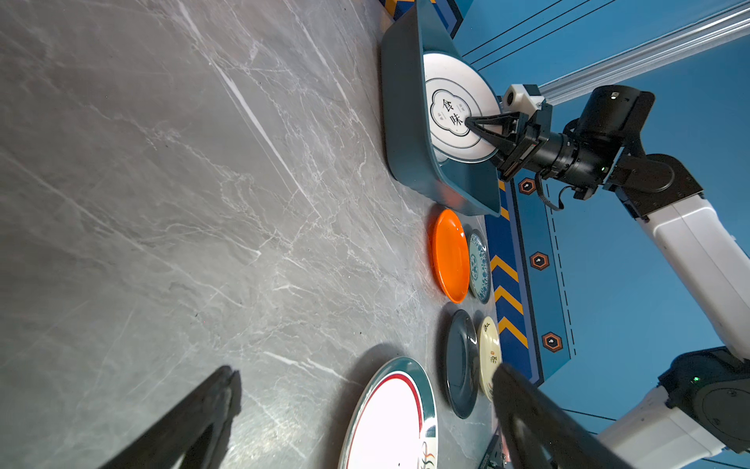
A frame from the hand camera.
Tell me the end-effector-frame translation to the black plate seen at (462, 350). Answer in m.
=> right 0.174 metres, down 0.298 metres, forward 0.262 metres
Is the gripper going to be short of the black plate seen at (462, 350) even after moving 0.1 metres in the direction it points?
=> yes
